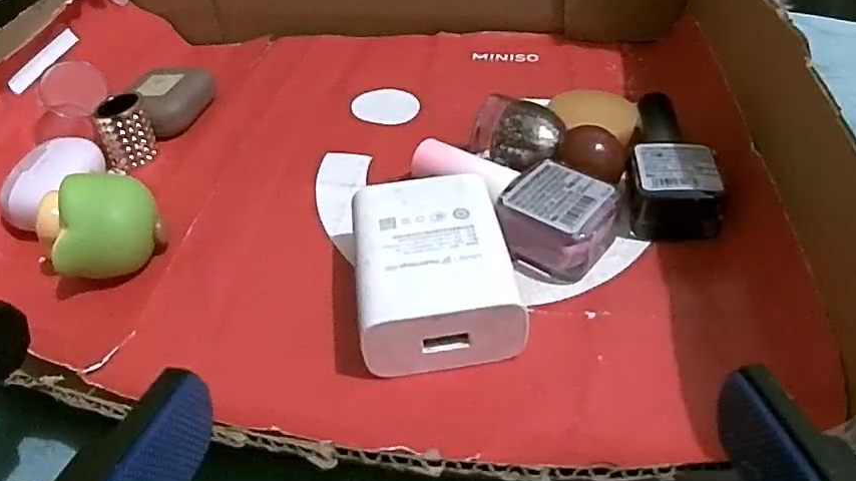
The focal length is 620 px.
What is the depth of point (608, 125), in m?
0.237
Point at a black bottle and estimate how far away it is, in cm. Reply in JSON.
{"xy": [674, 181], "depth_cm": 20.2}
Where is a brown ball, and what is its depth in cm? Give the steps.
Pixel: (590, 149)
Edges: (563, 137), (623, 163)
Size in the image = sqrt((623 - 563)**2 + (163 - 137)**2) = 65 px
Actual size ~ 2.4 cm
Distance = focal length * actual size / size in the image = 620 * 2.4 / 65 = 22.9 cm
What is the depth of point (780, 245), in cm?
17.2
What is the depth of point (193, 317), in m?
0.187
